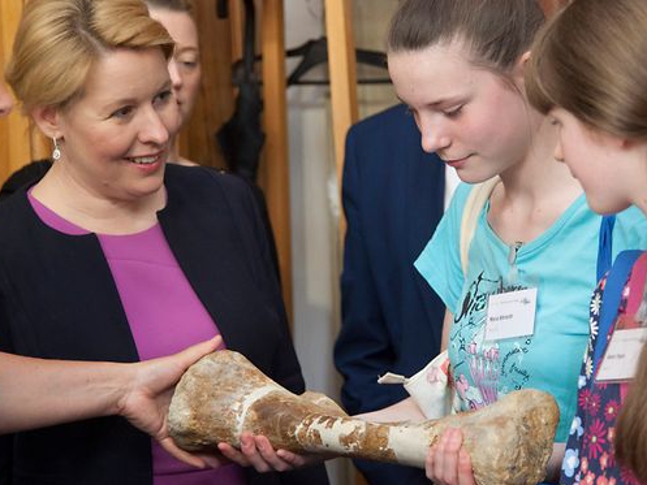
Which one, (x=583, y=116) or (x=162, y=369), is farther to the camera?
(x=162, y=369)

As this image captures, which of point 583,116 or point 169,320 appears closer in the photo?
point 583,116

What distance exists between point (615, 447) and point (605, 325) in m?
0.21

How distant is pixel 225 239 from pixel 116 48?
385 mm

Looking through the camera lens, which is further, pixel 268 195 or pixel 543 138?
pixel 268 195

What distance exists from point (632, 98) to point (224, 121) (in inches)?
93.8

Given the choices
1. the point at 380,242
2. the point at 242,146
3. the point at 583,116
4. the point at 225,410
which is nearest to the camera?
the point at 583,116

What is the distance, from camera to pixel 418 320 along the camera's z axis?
306 cm

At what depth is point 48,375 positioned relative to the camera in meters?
2.15

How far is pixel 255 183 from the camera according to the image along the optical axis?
383 cm

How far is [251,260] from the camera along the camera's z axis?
2.53 metres

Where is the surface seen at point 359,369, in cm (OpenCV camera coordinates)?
(8, 29, 317)

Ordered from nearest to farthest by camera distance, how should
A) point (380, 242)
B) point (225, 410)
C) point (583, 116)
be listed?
point (583, 116) → point (225, 410) → point (380, 242)

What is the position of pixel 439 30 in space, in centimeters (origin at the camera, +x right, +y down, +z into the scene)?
(19, -34, 225)

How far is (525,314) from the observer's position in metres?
2.08

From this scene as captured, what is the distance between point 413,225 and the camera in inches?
122

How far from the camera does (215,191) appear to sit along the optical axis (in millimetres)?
2589

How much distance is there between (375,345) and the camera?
10.4ft

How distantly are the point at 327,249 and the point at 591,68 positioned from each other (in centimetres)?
242

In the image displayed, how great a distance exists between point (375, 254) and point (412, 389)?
34.6 inches

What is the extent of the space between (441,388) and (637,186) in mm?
609

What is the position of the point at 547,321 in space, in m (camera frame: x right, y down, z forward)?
(0.33, 0.12, 2.07)

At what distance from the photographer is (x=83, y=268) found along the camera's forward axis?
7.67 feet
